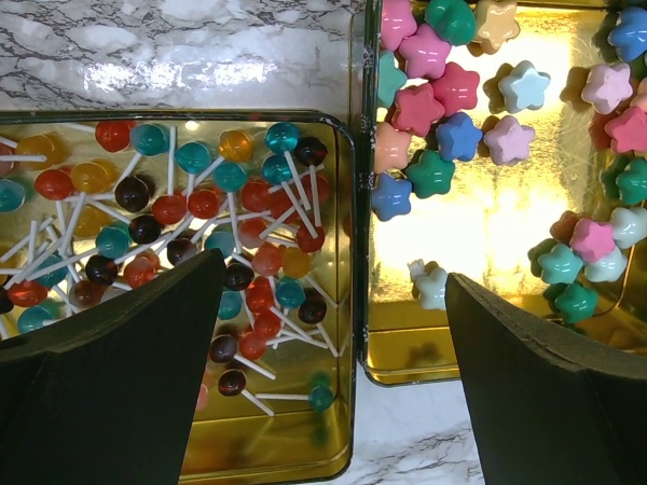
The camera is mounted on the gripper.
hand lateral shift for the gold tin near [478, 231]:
Right: 3.0 inches
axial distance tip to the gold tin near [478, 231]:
2.6 inches
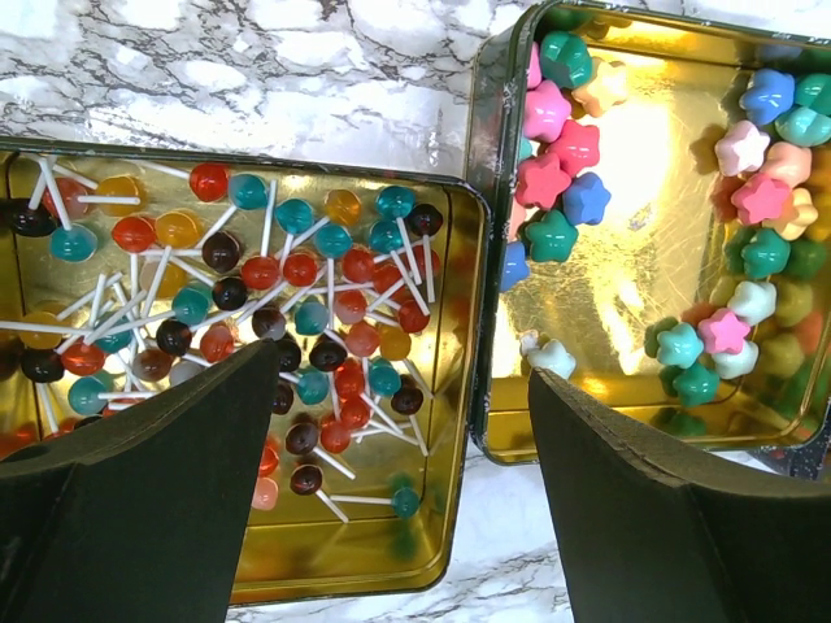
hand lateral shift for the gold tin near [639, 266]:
Right: 4.5 inches
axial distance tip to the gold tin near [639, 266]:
3.8 inches
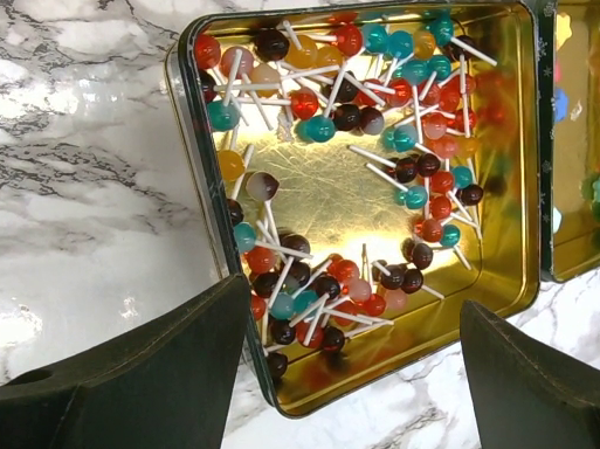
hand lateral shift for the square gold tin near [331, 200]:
Left: 0.5 inches
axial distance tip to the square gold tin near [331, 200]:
3.9 inches
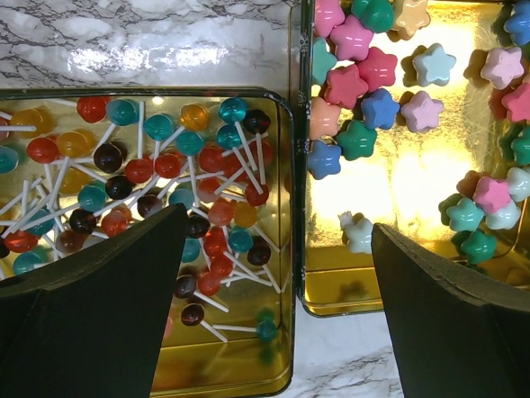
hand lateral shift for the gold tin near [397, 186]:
Right: 3.0 inches
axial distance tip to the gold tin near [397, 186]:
2.6 inches
